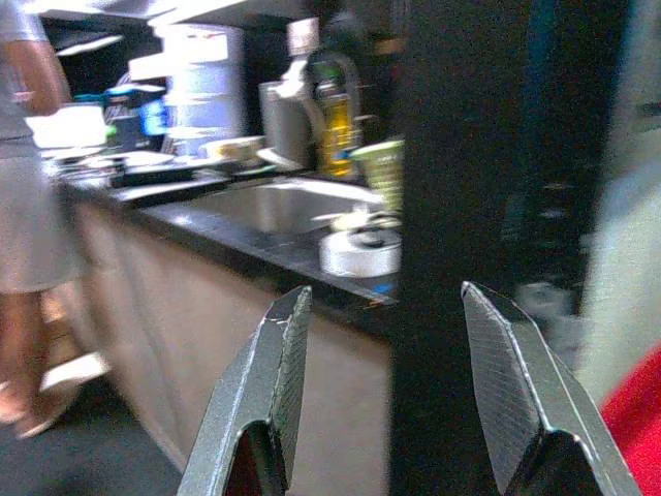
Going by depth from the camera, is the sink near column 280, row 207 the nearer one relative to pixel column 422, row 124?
no

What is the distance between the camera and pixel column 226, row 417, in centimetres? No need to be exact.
7

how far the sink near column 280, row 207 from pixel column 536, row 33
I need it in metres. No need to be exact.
0.81

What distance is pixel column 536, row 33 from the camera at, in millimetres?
212

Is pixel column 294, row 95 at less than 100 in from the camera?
yes

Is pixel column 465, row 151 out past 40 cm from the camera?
no

